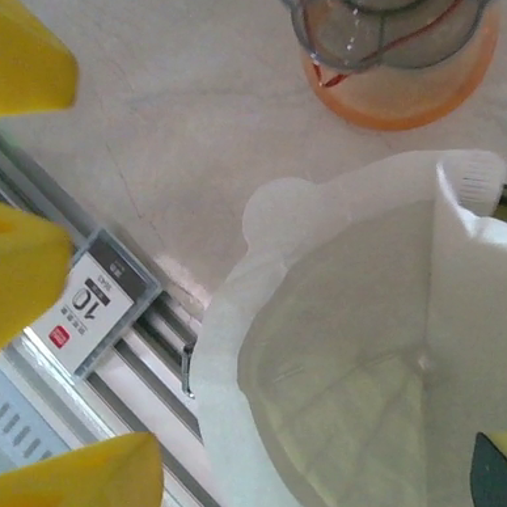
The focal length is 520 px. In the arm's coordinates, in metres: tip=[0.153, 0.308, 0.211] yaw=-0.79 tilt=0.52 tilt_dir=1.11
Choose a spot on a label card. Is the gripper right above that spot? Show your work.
Label card: pixel (93, 303)
Where the gripper would land: (354, 389)
Offset right in the image ≈ -0.176 m
Offset up in the image ≈ 0.020 m
Image right, in the arm's axes = (cos(yaw), sin(yaw)) = (cos(-0.79), sin(-0.79)) = (0.704, -0.710)
Image up, in the arm's axes = (-sin(yaw), cos(yaw)) = (0.710, 0.704)
Move = offset right × image right + offset up × image up = -0.176 × (0.704, -0.710) + 0.020 × (0.710, 0.704) = (-0.110, 0.139) m
New position = tip + move = (0.153, 0.308) + (-0.110, 0.139) = (0.043, 0.447) m
Length of the move = √((-0.110)² + 0.139²) = 0.177 m
Lined up (within 0.02 m)? 0.177 ≥ 0.02, so no
